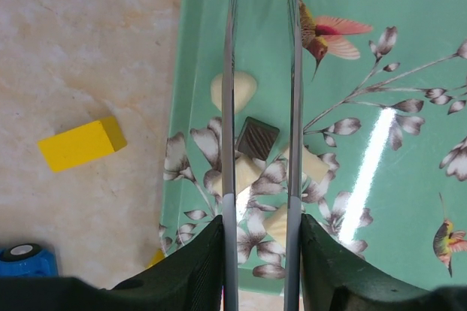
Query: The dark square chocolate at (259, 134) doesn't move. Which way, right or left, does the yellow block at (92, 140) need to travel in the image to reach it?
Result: right
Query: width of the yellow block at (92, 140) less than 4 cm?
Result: Yes
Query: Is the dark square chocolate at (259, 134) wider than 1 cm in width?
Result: Yes
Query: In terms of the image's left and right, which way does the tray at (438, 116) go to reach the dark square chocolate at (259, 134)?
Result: left
